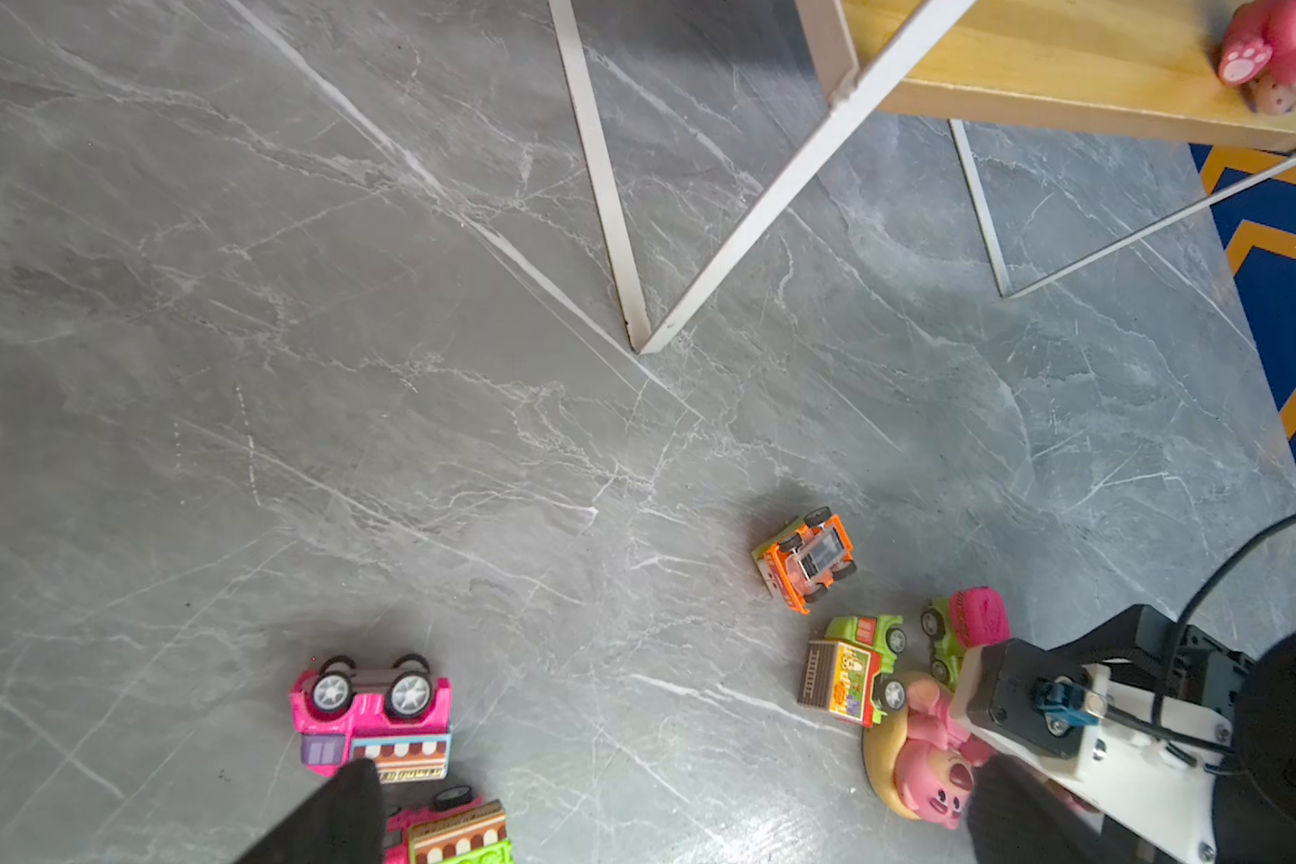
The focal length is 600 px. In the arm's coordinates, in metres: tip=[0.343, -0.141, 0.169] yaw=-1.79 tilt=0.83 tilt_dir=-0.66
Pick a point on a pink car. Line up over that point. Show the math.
Pink car: pixel (373, 714)
Where the gripper would land: (506, 695)
Offset right in the picture ≈ -0.045 m
Offset up in the picture ≈ -0.001 m
Picture right, in the arm's axes = (cos(yaw), sin(yaw)) = (cos(-1.79), sin(-1.79)) = (-0.217, -0.976)
Picture up, in the arm's axes = (-sin(yaw), cos(yaw)) = (0.976, -0.217)
Move = offset right × picture right + offset up × picture up = -0.045 × (-0.217, -0.976) + (-0.001) × (0.976, -0.217) = (0.009, 0.044) m
Target = tip + move = (0.343, -0.141) + (0.009, 0.044) = (0.352, -0.097) m
Distance to move = √(0.009² + 0.044²) = 0.045 m
Lined up to begin with (within 0.02 m)? 0.045 ≥ 0.02, so no
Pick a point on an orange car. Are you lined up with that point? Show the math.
Orange car: pixel (803, 558)
Where the gripper would land: (506, 695)
Offset right in the picture ≈ 0.120 m
Offset up in the picture ≈ 0.050 m
Picture right, in the arm's axes = (cos(yaw), sin(yaw)) = (cos(-1.79), sin(-1.79)) = (-0.217, -0.976)
Picture up, in the arm's axes = (-sin(yaw), cos(yaw)) = (0.976, -0.217)
Move = offset right × picture right + offset up × picture up = 0.120 × (-0.217, -0.976) + 0.050 × (0.976, -0.217) = (0.023, -0.128) m
Target = tip + move = (0.343, -0.141) + (0.023, -0.128) = (0.366, -0.269) m
Distance to move = √(0.023² + (-0.128)²) = 0.130 m
Lined up (within 0.02 m)? 0.130 ≥ 0.02, so no
